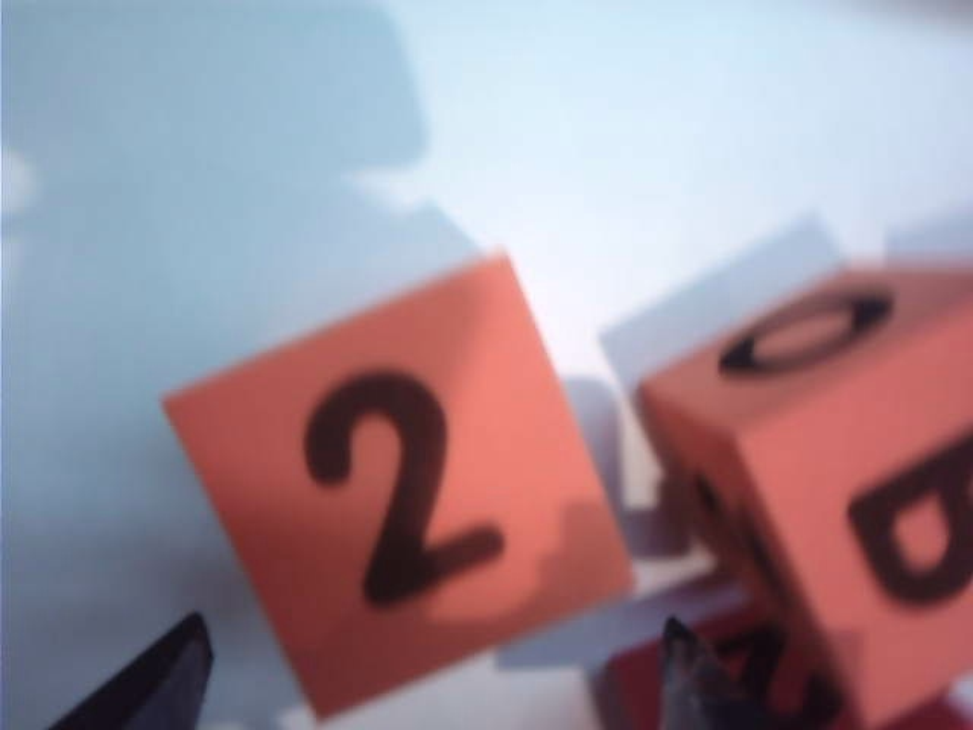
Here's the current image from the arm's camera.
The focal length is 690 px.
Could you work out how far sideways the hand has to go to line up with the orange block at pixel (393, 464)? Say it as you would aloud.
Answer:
Left by six millimetres.
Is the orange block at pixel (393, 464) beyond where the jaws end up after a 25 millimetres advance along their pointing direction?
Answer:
No.
